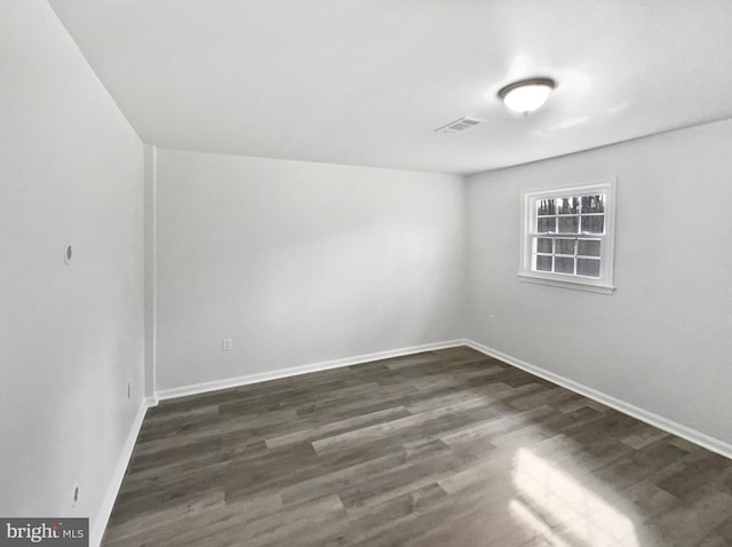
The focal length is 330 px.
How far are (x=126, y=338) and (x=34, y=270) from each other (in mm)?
1462

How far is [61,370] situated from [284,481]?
4.65 feet

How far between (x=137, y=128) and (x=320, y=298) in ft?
7.46

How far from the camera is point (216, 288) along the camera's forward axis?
11.0 ft

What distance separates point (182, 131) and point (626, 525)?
151 inches

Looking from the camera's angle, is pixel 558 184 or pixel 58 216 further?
pixel 558 184

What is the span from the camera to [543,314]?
12.1 feet

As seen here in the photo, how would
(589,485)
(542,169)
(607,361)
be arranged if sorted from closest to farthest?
(589,485), (607,361), (542,169)

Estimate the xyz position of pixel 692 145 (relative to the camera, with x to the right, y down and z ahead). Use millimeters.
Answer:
(2455, -959, 2490)

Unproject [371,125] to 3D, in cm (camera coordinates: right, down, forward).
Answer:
(4, -111, 249)

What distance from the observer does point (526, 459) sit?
231 cm

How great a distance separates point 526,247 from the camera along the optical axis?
3.94m

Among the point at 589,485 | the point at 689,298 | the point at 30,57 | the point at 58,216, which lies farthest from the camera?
the point at 689,298

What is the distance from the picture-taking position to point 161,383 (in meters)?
3.21

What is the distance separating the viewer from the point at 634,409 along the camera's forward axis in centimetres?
288

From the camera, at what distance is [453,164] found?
3877 millimetres

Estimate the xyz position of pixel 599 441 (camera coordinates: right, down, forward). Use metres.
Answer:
(1.77, 1.26, 2.50)

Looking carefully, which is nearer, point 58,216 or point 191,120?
point 58,216

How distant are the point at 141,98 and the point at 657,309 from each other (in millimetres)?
4077

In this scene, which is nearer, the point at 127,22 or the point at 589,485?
the point at 127,22

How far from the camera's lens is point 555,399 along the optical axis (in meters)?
3.14

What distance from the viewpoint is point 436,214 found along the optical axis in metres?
4.47

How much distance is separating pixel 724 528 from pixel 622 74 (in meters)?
2.44
